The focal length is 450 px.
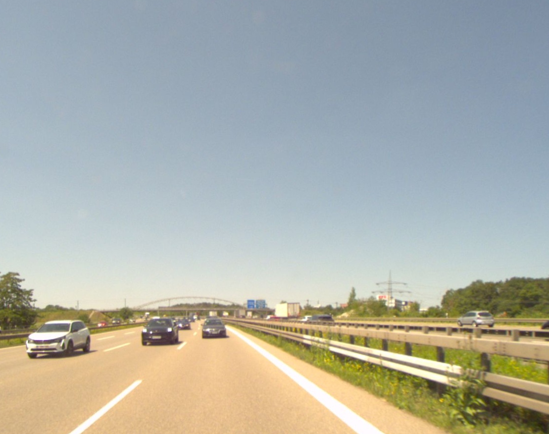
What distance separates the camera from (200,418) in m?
6.75

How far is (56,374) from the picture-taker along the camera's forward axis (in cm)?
1281

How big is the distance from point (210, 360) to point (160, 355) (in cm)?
349

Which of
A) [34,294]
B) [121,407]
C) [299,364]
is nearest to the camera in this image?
[121,407]

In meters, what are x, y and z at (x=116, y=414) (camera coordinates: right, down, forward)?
(-2.80, 3.41, 7.12)

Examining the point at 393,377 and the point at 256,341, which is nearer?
the point at 393,377

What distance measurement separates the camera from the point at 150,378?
11.4 metres

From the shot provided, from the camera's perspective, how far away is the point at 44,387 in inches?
399

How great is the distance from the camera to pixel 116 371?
13222 mm

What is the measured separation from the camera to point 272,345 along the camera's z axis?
23.0 metres

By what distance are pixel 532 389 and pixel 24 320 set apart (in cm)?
7760

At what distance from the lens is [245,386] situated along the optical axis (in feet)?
33.2

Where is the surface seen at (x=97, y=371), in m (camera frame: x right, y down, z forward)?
(-5.78, 4.89, 13.35)

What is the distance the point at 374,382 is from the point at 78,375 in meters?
8.64

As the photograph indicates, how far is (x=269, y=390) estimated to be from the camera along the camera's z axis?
9528 millimetres

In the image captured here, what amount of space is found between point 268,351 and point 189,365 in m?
5.58

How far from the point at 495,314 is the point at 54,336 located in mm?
35819

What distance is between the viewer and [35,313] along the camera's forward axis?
69.5 metres

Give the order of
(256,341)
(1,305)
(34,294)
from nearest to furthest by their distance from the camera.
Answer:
1. (256,341)
2. (1,305)
3. (34,294)

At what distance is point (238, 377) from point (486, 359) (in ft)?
22.8

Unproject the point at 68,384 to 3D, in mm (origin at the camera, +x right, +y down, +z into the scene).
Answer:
(-5412, 4261, 10541)

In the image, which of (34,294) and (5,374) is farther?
(34,294)

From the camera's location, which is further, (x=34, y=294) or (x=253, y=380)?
(x=34, y=294)
